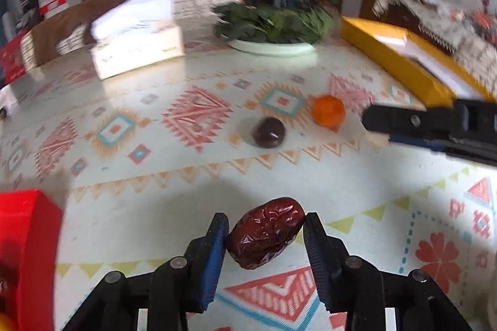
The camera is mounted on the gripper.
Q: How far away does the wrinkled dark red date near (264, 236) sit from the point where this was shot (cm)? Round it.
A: 10 centimeters
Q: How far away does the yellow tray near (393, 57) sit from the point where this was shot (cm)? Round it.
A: 30 centimeters
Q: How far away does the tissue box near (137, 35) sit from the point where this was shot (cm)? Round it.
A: 26 centimeters
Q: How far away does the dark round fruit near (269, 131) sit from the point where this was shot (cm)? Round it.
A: 18 centimeters
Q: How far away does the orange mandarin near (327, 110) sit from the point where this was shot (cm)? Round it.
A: 20 centimeters
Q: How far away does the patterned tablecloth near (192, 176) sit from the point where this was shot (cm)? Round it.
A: 17 centimeters
